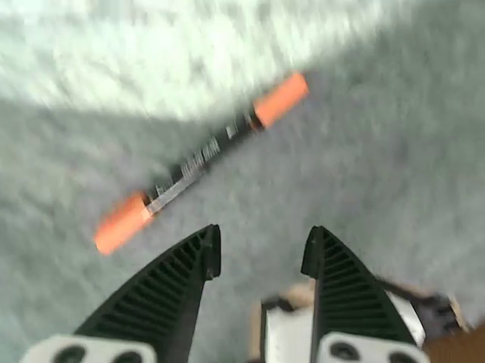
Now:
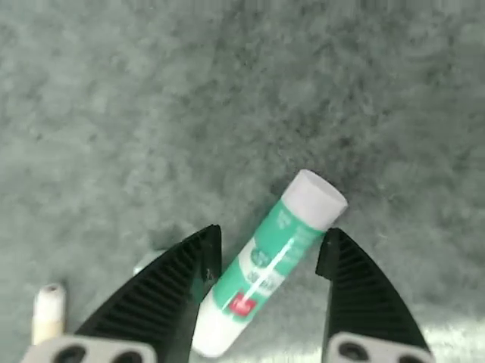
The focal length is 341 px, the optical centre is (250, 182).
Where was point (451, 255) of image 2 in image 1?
out of view
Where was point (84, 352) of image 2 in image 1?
on the gripper
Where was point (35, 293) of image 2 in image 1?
out of view
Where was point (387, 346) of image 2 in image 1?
on the gripper
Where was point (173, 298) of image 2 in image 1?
on the gripper
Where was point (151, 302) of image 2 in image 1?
on the gripper
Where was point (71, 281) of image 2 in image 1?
out of view
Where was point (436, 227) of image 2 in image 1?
out of view
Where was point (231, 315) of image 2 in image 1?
out of view
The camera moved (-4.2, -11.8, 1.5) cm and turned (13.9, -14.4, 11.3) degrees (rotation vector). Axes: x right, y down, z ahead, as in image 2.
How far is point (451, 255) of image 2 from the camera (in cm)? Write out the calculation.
In image 1: out of view, so can't triangulate
Depth ≈ 12.9 cm
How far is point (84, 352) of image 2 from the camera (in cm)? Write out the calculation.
In image 1: it moves with the camera, so can't triangulate
Depth ≈ 7.1 cm
